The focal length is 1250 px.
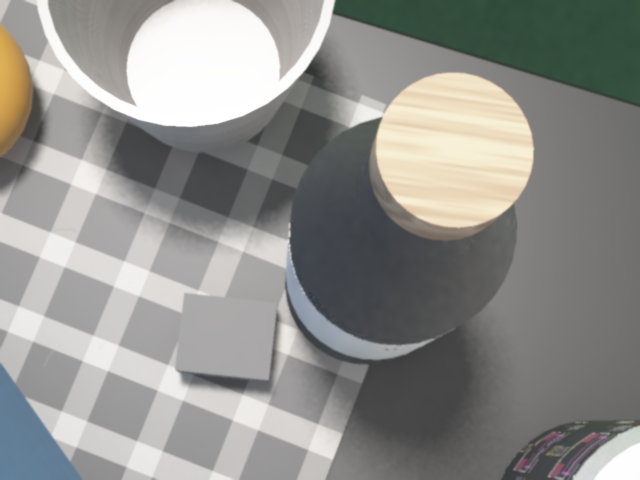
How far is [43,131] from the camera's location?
18.48 inches

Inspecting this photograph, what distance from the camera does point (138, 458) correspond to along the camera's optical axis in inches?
17.84

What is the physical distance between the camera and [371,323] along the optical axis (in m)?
0.319

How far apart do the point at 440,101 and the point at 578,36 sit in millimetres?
610

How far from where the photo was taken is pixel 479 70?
1.581 ft

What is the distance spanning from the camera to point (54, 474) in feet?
1.338

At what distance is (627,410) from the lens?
465mm

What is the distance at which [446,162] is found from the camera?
0.777ft

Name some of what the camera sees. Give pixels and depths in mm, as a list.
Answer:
- bottle (408, 220): 242 mm

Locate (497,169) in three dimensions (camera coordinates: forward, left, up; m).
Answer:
(0.237, -0.034, 0.013)

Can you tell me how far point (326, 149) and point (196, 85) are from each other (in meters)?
0.155

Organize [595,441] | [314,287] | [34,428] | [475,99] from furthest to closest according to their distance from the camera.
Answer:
[34,428]
[595,441]
[314,287]
[475,99]

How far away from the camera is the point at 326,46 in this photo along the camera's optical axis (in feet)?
1.578

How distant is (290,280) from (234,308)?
0.200ft

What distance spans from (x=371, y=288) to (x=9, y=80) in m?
0.184

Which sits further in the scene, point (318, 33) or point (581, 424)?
point (581, 424)

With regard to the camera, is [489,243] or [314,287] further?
[314,287]

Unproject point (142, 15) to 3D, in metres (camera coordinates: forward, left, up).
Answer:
(0.468, 0.066, 0.084)
